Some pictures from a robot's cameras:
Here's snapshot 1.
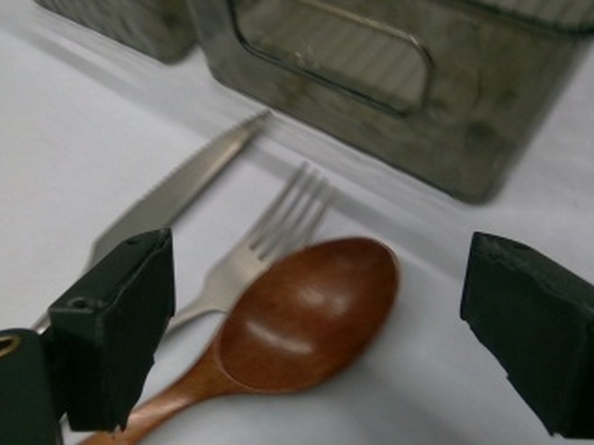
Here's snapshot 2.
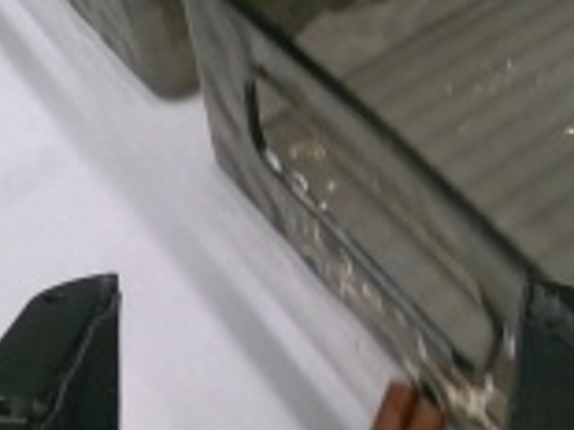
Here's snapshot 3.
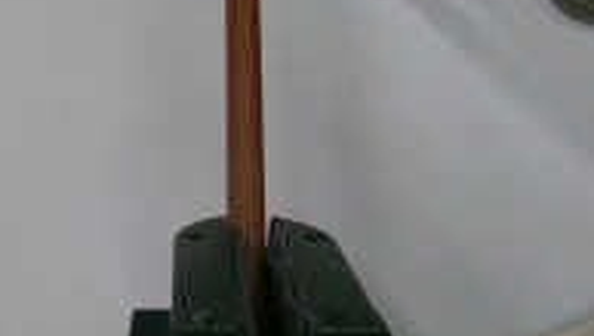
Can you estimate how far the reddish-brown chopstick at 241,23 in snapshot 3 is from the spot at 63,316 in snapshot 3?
Approximately 7.6 cm.
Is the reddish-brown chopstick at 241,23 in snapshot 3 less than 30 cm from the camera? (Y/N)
Y.
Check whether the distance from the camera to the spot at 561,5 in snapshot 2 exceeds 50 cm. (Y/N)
N.
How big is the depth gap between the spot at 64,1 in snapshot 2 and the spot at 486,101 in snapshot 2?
Depth difference is 4.7 cm.
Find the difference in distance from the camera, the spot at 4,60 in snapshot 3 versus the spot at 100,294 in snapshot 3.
Estimated 3.6 cm.
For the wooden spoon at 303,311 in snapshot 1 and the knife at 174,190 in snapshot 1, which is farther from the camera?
The knife is further away.
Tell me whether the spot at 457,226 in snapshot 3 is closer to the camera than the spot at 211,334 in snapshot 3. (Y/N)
N.
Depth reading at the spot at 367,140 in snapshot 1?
I'd estimate 16.7 cm.
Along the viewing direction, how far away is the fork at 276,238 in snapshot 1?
The fork at 276,238 in snapshot 1 sits about 16.0 cm away.
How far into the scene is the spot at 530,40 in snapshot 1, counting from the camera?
The spot at 530,40 in snapshot 1 sits about 9.8 cm away.
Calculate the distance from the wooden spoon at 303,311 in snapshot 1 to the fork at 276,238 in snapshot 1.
Around 3.3 cm.
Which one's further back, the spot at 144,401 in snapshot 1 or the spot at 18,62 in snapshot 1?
The spot at 18,62 in snapshot 1 is more distant.
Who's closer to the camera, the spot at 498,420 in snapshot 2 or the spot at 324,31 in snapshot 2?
Pretty sure it's the spot at 498,420 in snapshot 2.
